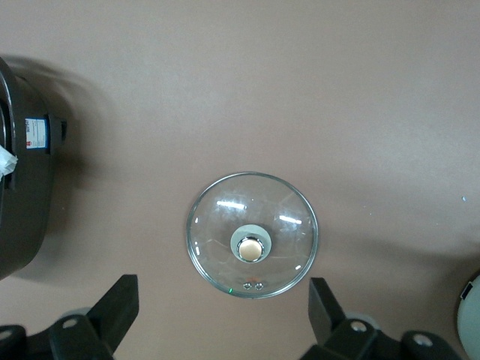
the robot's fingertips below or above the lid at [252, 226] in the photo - below
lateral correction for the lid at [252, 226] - right
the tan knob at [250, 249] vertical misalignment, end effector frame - 0.075 metres down
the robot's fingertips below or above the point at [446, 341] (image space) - above
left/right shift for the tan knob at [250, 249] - 0.024 metres to the right
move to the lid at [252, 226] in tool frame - 0.027 metres to the right, then 0.044 metres down, then 0.340 metres forward
